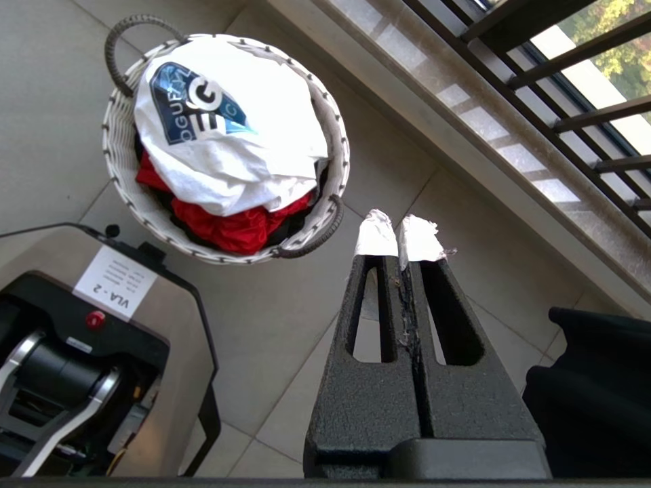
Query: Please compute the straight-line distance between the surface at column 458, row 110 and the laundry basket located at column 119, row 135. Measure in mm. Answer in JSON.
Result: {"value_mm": 674}
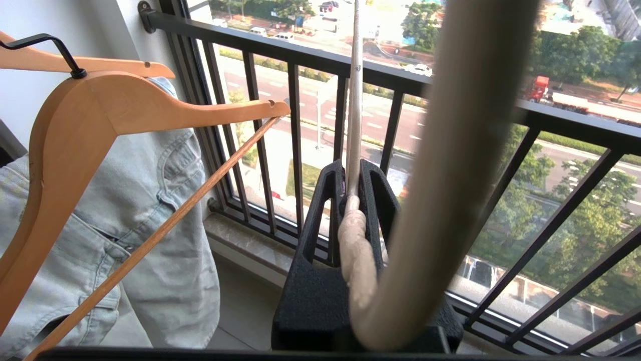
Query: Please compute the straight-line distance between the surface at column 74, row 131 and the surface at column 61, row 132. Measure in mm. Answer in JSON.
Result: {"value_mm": 9}
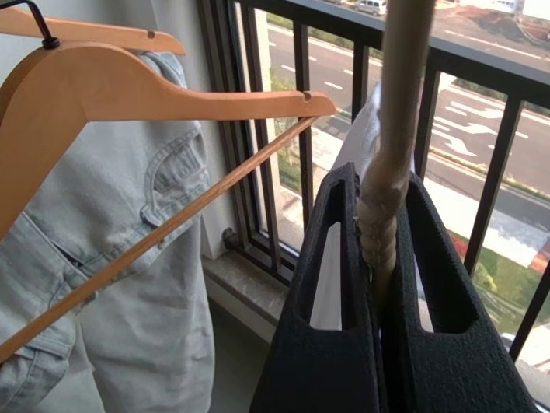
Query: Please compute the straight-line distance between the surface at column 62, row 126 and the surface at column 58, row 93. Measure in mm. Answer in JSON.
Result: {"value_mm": 22}
